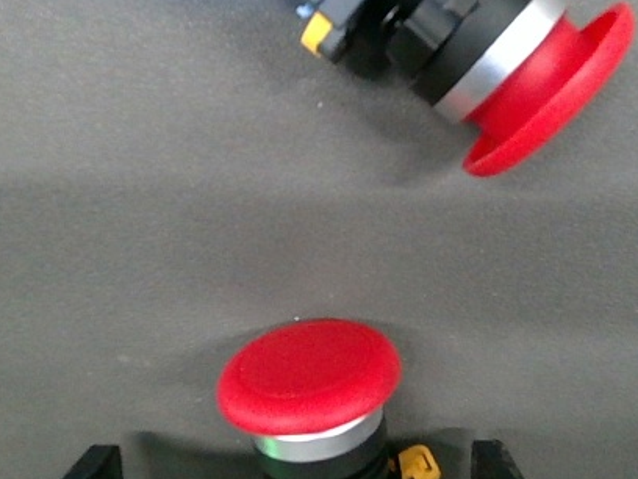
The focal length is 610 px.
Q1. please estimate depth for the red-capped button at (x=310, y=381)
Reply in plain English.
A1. Close to 11.8 cm.

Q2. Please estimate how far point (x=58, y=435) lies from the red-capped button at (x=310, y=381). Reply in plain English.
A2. Looks like 7.6 cm.

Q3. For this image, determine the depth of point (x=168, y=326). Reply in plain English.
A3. Point (x=168, y=326) sits about 14.4 cm away.

